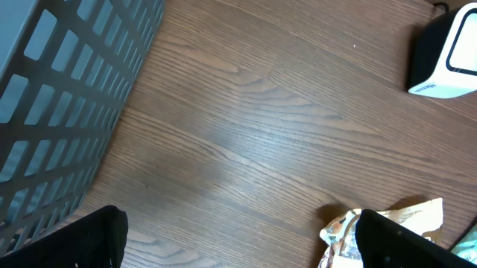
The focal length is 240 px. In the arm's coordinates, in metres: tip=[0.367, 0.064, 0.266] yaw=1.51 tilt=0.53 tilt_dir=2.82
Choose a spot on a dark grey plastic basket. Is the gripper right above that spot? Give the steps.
Dark grey plastic basket: at (75, 45)
Spot straight below the gripper: (211, 165)
Offset right in the picture ≈ -0.100 m
Offset up in the picture ≈ 0.096 m
Picture right, in the arm's axes = (cos(yaw), sin(yaw)) = (cos(1.51), sin(1.51)) = (0.061, 0.998)
Picture up, in the arm's axes = (-sin(yaw), cos(yaw)) = (-0.998, 0.061)
Move = offset right × picture right + offset up × picture up = -0.100 × (0.061, 0.998) + 0.096 × (-0.998, 0.061) = (-0.102, -0.094) m
Target = tip + move = (0.367, 0.064) + (-0.102, -0.094) = (0.265, -0.030) m
Length of the move = √((-0.102)² + (-0.094)²) = 0.139 m
Lined up (within 0.02 m)? 0.139 ≥ 0.02, so no
